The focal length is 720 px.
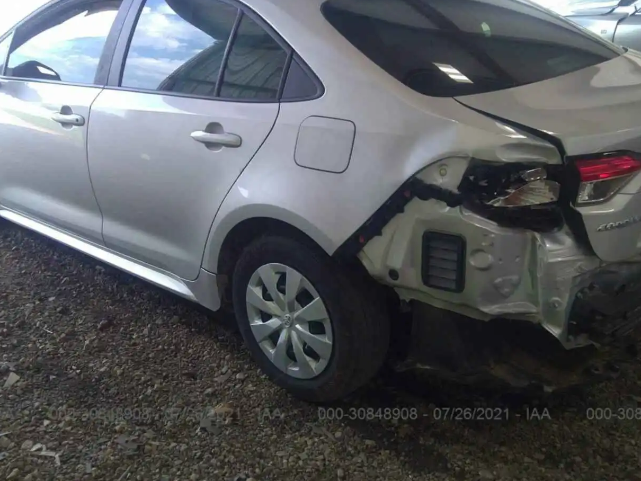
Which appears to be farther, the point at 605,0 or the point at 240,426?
the point at 605,0

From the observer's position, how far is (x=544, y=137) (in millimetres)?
2098

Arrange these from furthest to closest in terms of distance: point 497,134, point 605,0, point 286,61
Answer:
1. point 605,0
2. point 286,61
3. point 497,134

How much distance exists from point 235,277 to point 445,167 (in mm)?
1030

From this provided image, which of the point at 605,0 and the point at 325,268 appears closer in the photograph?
the point at 325,268

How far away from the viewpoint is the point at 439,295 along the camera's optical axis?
2.27 m

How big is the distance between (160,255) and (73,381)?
0.63 metres

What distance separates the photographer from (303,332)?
2639 mm

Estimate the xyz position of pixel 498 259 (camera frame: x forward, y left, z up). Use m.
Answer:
(2.14, -0.53, -0.06)

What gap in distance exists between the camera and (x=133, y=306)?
3.58 metres

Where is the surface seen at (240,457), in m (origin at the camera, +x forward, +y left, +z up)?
(2.53, 0.28, -0.76)

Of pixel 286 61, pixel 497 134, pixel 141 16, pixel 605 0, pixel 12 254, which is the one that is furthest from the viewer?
pixel 605 0

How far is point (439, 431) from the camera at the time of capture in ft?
8.71

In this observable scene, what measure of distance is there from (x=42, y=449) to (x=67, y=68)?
71.4 inches

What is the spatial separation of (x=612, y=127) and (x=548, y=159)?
0.90 feet

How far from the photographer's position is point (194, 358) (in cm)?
314

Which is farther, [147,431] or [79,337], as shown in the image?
[79,337]

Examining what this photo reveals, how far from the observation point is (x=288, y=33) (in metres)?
2.56

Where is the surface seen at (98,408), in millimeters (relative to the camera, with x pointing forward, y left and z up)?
(2815, 870, -656)

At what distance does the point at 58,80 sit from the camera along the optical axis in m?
3.44

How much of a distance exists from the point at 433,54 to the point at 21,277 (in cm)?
260

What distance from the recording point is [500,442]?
2.59 metres

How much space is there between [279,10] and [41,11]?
5.58 ft
